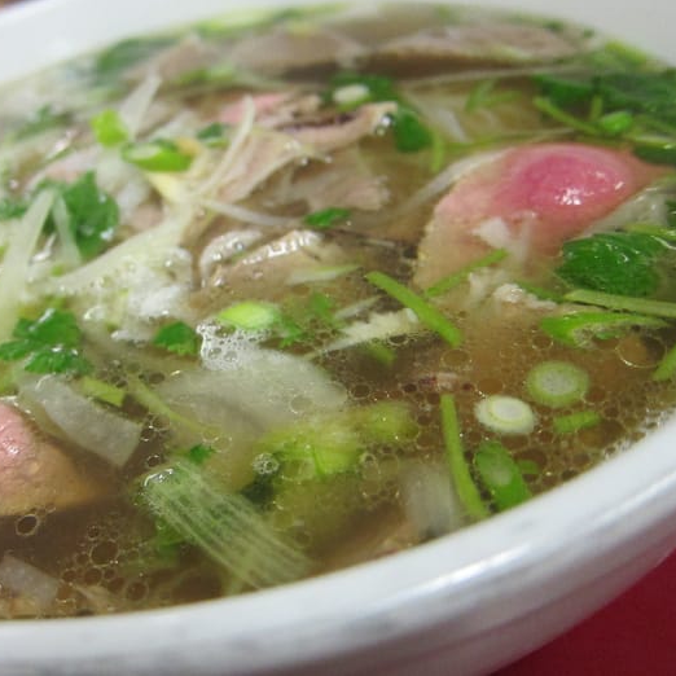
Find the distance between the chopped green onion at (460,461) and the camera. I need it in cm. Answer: 19 centimeters
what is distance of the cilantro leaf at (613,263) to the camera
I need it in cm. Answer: 22 centimeters
